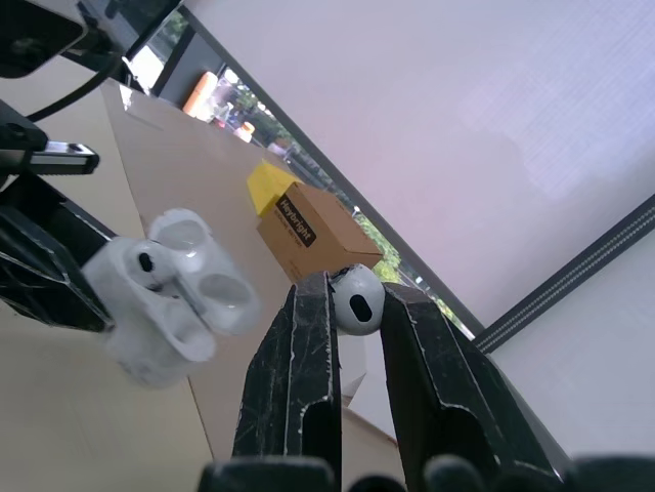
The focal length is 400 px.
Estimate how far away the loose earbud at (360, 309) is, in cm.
9.6
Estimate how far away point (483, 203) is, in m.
0.769
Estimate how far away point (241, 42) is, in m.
1.101
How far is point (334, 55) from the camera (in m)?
0.952
